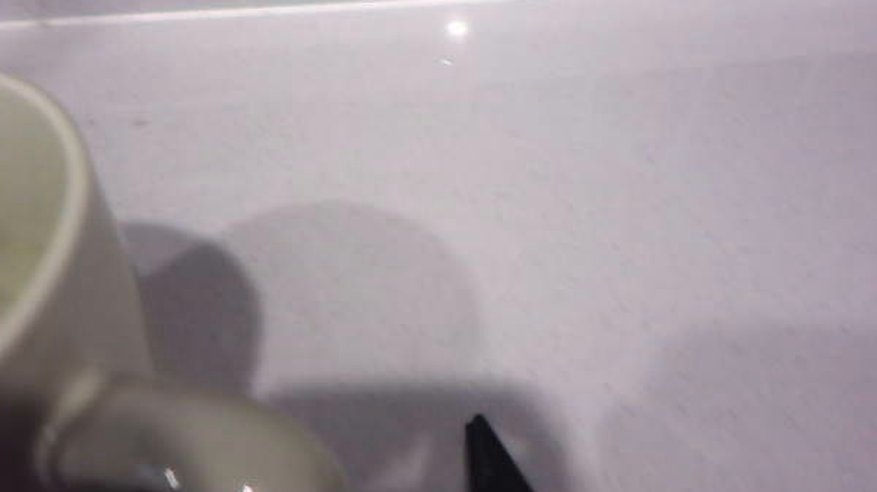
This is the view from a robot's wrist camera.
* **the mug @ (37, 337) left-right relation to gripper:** left
